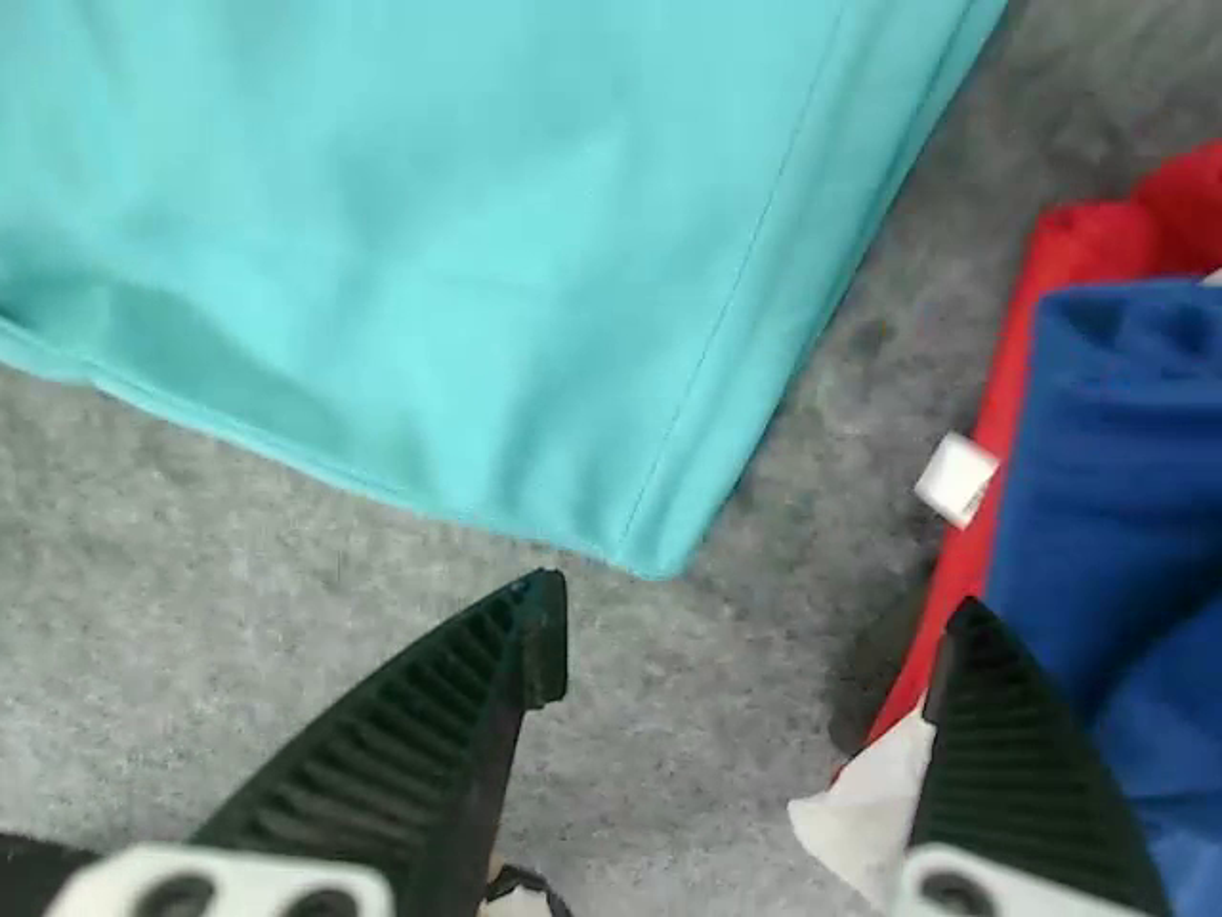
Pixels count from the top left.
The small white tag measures 0.5 inches across.
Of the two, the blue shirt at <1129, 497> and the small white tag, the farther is the small white tag.
